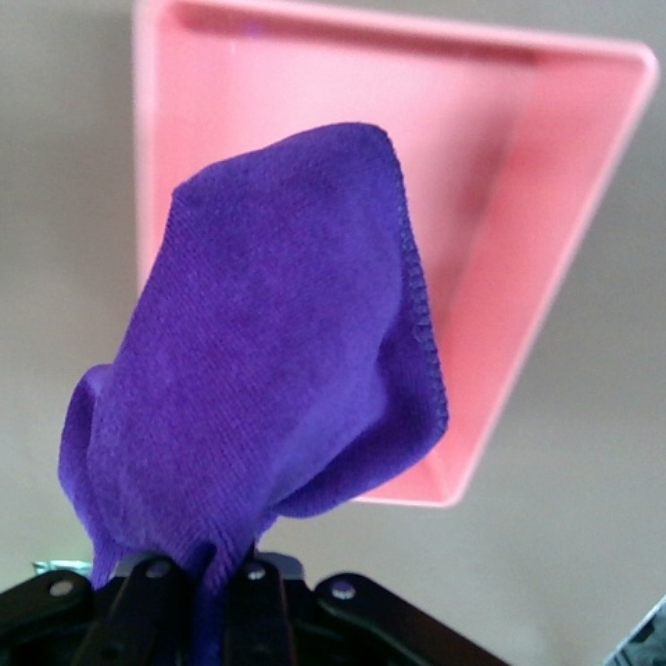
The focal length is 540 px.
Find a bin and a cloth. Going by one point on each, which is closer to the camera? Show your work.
Bin: at (504, 251), depth ≈ 36.2 cm
Cloth: at (268, 375), depth ≈ 14.5 cm
Depths: 14.5 < 36.2
Closer: cloth
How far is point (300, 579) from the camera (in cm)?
12.3
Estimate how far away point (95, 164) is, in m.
0.371
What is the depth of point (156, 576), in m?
0.115
